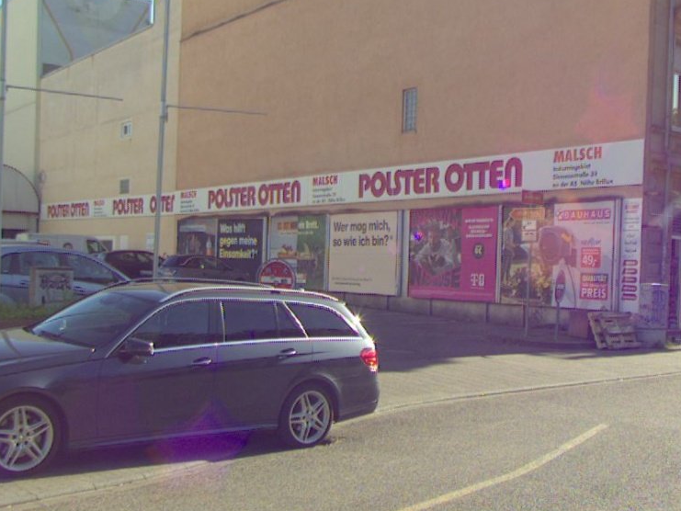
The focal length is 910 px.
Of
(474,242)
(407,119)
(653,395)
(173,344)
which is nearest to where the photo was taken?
(173,344)

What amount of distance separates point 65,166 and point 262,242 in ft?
78.1

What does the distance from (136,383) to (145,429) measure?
1.43ft

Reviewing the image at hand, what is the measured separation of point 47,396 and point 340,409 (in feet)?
10.4

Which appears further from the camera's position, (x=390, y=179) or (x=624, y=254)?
(x=390, y=179)

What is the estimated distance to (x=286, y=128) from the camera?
33.6m

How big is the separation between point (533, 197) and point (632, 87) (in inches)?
153

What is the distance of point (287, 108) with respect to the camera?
3368 centimetres

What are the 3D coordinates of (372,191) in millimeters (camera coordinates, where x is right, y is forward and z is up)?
(1009, 29348, 1960)

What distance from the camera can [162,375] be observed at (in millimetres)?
7830

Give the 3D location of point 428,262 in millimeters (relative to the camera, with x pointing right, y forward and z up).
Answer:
(2591, 26867, -214)

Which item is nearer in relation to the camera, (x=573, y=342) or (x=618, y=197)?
(x=573, y=342)

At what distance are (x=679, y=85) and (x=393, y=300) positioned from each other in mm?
10232

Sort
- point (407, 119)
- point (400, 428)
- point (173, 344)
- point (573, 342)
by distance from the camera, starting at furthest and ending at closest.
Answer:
point (407, 119) → point (573, 342) → point (400, 428) → point (173, 344)

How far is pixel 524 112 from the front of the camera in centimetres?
2425

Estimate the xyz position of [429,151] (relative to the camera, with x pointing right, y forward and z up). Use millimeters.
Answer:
(2627, 27181, 2960)

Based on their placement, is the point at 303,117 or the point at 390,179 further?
the point at 303,117

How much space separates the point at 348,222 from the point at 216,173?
983 centimetres

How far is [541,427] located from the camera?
9776 mm

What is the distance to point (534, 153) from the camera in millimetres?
23885

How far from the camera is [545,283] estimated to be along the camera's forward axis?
23327mm

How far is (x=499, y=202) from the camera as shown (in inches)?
972

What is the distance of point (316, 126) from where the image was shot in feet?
105
